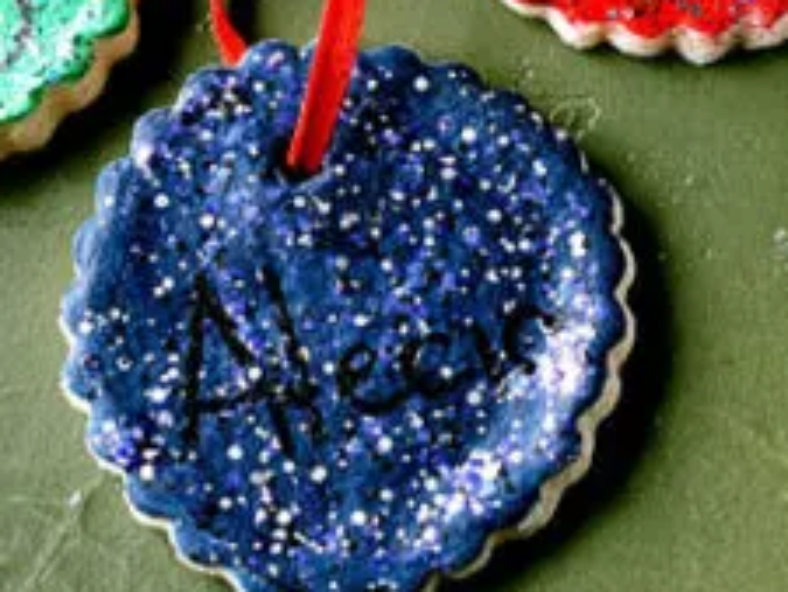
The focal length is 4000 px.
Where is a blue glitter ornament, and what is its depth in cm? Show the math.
Position in the image: (344, 331)
Endpoints: (92, 436), (618, 218)
Size in the image = √((618 - 92)² + (436 - 218)²) = 569 px
Real size ≈ 6.9 cm
Distance from the camera = focal length · real size / size in the image = 4000 · 6.9 / 569 = 48.5 cm
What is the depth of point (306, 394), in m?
0.485
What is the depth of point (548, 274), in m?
0.491
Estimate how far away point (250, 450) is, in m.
0.483
